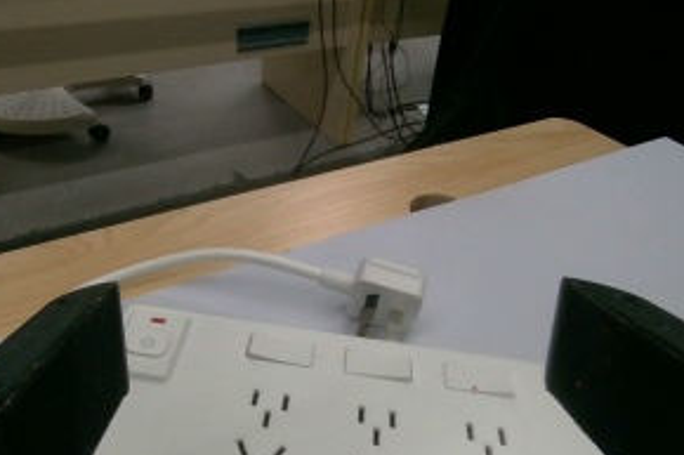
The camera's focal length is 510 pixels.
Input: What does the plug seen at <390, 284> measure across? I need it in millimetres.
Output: It measures about 35 millimetres.
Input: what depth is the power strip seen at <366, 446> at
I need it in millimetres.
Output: Maybe 199 millimetres.
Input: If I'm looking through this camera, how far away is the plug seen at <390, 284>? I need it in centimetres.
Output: About 25.5 centimetres from the camera.
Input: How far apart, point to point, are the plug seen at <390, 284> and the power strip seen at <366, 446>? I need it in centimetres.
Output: My estimate is 8.7 centimetres.
